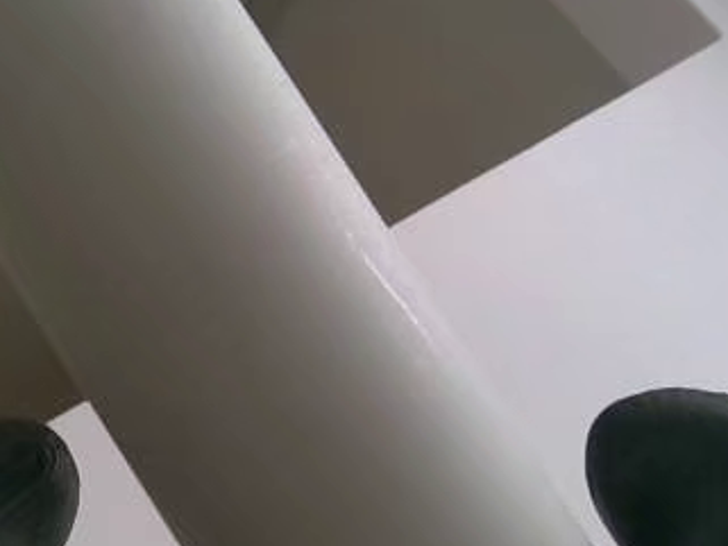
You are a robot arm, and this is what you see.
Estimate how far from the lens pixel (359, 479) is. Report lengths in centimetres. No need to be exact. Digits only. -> 7
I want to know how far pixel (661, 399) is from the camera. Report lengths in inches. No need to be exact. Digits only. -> 3
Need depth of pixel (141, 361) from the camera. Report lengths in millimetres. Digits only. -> 79
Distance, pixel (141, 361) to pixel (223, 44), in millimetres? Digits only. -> 30
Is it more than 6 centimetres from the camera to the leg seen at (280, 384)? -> yes
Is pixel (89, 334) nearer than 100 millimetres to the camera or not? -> yes
